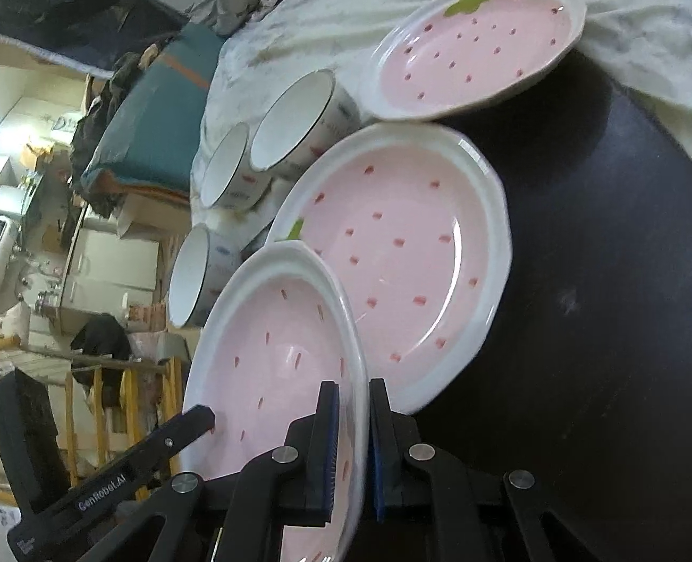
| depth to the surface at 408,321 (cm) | 19 |
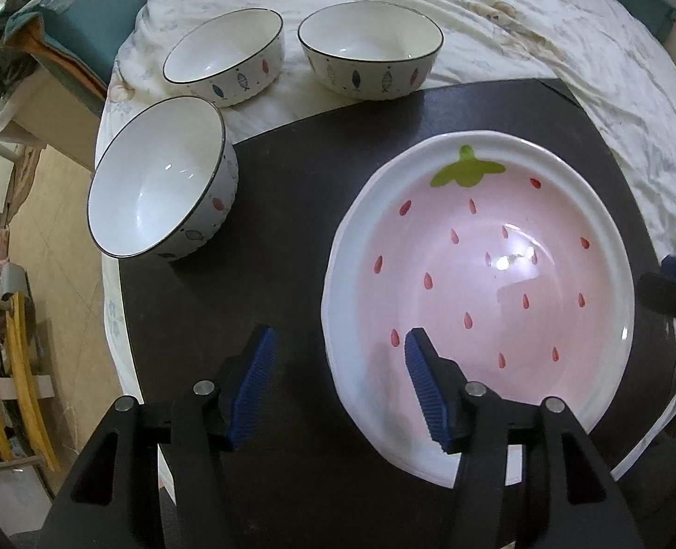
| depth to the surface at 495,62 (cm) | 20 |
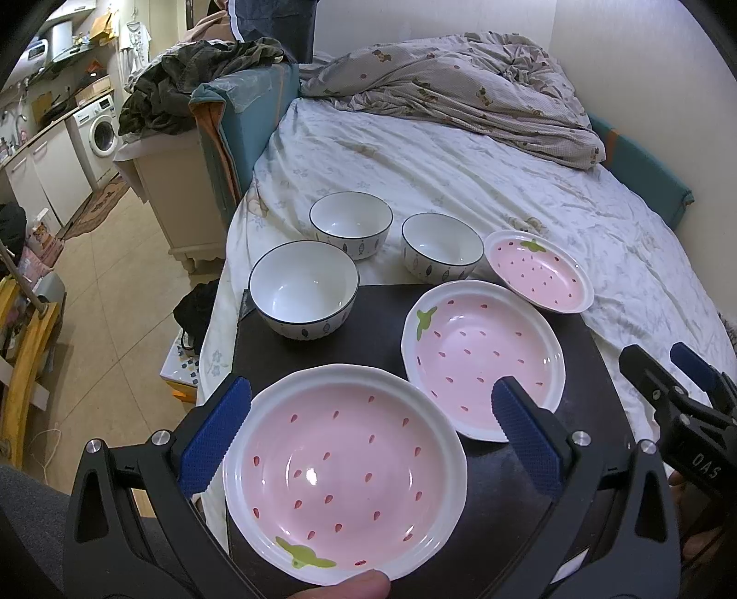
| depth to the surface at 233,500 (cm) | 16 |
